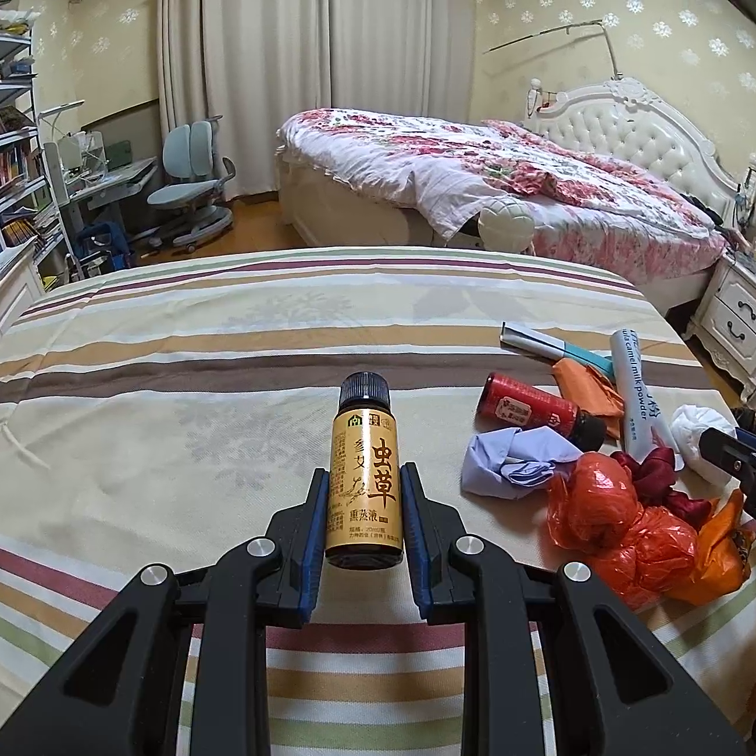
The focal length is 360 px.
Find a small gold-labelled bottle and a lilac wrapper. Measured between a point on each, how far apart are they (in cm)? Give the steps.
Small gold-labelled bottle: at (363, 477), depth: about 10.4 cm
Lilac wrapper: at (510, 460), depth: about 14.4 cm
Gap in the image plane: about 6.4 cm
Depth gap = 14.4 - 10.4 = 4.0 cm
Straight-line distance = sqrt(gap in the image plane^2 + depth gap^2) = sqrt(6.4^2 + 4.0^2) = 7.5 cm
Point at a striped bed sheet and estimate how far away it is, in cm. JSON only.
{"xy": [185, 373], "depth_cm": 20.5}
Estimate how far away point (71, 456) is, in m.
0.156
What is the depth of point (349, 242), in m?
1.147
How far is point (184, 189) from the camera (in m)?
1.670
